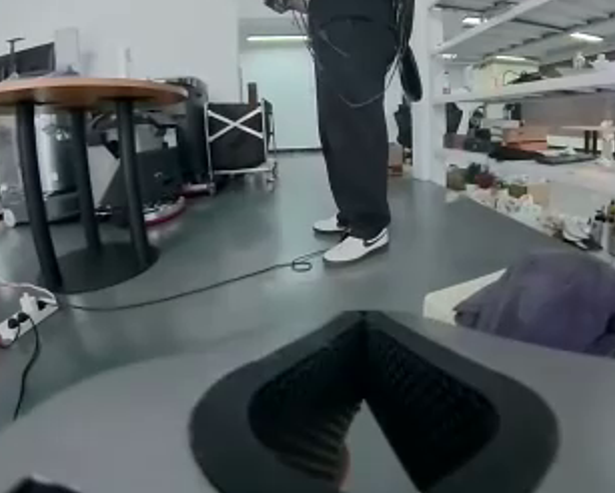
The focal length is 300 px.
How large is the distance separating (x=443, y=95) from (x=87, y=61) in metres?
3.880

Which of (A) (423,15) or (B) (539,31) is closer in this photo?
(B) (539,31)

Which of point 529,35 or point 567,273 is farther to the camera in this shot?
point 529,35

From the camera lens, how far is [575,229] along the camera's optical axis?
125.2 centimetres

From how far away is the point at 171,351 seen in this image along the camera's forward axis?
0.836m

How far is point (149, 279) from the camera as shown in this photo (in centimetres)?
122.4

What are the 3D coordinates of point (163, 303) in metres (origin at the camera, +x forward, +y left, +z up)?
(1.063, 0.500, -0.212)

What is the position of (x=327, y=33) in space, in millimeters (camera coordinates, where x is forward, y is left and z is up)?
(941, -53, 789)

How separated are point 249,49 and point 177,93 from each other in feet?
16.329

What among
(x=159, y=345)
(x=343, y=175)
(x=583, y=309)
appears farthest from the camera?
(x=343, y=175)

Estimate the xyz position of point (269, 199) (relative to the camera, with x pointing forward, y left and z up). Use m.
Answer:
(2.383, 0.304, 0.362)

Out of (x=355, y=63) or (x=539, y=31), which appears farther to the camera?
(x=539, y=31)

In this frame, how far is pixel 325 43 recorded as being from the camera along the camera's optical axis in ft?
3.157

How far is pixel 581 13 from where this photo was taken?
0.855 meters

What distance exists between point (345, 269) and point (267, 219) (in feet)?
2.763

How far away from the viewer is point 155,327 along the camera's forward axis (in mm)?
934

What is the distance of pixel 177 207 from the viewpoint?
206.6 centimetres

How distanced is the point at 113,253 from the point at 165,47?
2.626 metres

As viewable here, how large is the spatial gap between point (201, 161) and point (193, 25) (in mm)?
1704

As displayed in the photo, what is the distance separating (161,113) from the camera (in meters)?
1.906

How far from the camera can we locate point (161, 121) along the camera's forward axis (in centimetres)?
185.9

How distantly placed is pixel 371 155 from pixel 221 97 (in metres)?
2.582

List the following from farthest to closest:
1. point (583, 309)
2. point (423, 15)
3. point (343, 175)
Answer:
point (423, 15), point (343, 175), point (583, 309)
